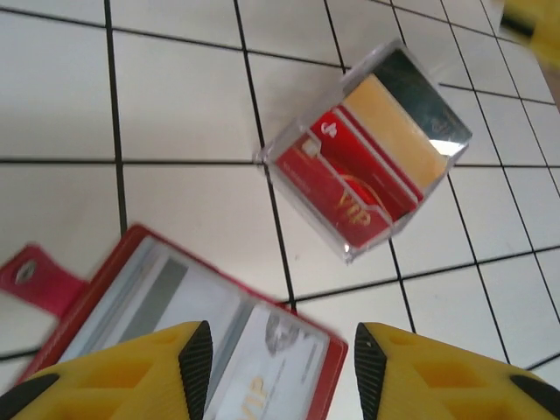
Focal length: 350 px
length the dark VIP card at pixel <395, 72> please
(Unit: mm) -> 80 mm, roughly.
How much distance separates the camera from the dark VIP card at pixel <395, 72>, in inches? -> Somewhere near 9.7 in.
